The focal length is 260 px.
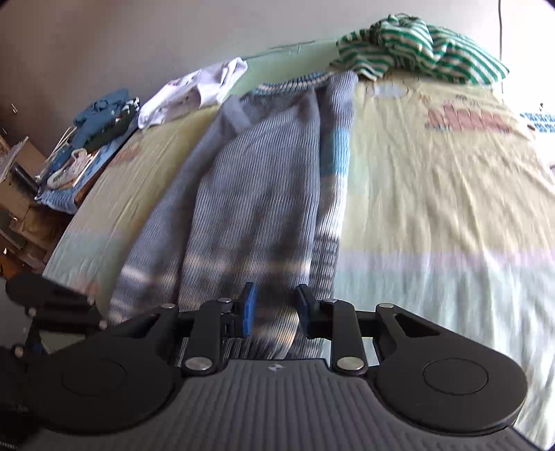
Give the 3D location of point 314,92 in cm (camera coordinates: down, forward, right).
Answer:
(-18.8, 33.0, 5.5)

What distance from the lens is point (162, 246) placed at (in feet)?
0.816

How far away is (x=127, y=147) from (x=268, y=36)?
0.462m

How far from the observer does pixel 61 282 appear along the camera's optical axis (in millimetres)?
307

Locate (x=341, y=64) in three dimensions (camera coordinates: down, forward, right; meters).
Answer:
(-0.305, 0.413, 0.124)

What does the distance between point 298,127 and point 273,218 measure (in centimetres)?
12.2

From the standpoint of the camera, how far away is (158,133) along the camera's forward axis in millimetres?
483

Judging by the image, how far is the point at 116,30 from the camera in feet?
1.838

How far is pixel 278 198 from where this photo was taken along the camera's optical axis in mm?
229

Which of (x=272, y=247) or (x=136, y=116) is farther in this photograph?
(x=136, y=116)

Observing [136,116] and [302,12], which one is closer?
[302,12]

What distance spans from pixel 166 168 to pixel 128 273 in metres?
0.204

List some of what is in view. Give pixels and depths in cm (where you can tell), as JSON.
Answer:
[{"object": "white garment", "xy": [194, 90], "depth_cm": 45.7}, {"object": "yellow-green printed sheet", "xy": [433, 207], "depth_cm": 19.8}, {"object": "cluttered side table", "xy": [69, 156]}]

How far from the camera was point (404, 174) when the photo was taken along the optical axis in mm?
229

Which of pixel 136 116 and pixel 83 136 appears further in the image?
pixel 136 116

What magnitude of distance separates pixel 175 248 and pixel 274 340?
5.36 inches

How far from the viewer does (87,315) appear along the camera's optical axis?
165mm

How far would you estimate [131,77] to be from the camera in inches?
29.03
